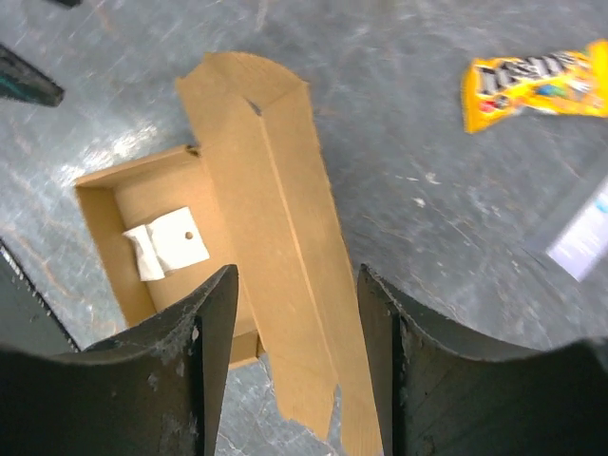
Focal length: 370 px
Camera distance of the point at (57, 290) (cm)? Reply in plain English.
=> The point at (57, 290) lies at roughly 34.0 centimeters from the camera.
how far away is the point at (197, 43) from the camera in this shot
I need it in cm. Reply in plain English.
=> Seen from the camera, the point at (197, 43) lies at a depth of 31.4 centimeters.
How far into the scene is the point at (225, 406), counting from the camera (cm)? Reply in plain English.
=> In this image, the depth of the point at (225, 406) is roughly 37.0 centimeters.
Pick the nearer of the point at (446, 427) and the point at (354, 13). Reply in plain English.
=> Weighing the point at (446, 427) against the point at (354, 13) for camera distance, the nearer is the point at (446, 427).
